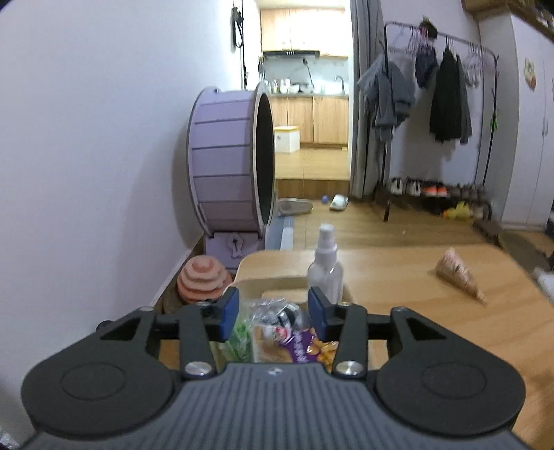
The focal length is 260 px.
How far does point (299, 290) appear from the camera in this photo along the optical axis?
0.976ft

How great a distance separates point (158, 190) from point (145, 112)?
327 mm

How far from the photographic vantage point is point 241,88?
7.209 feet

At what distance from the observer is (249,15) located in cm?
219.0

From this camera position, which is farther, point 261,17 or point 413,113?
point 261,17

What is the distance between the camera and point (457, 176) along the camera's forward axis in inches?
72.14

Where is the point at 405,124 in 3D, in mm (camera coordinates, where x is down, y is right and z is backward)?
(-864, 1055, -1749)

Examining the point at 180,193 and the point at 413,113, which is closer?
the point at 180,193

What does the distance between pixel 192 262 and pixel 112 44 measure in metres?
0.911

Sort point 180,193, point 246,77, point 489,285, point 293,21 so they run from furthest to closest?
point 293,21, point 246,77, point 180,193, point 489,285

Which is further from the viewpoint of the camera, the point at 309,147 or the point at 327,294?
the point at 309,147

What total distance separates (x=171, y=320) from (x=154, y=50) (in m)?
1.131

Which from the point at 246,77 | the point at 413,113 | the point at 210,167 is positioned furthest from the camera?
the point at 246,77

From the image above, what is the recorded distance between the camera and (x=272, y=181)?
1692mm

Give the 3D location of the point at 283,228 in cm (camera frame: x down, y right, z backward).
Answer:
(-2.8, 5.7, -169.1)

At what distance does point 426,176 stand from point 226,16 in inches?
82.97

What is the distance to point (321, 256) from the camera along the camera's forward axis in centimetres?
24.7

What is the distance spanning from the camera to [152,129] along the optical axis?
887mm

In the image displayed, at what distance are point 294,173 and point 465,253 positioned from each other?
1935 millimetres

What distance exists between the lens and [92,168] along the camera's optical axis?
1.969ft

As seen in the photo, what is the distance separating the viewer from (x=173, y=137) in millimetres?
1069

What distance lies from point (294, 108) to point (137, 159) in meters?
2.900

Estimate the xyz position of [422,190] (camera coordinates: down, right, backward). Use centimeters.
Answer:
(-31.7, 112.3, -170.5)
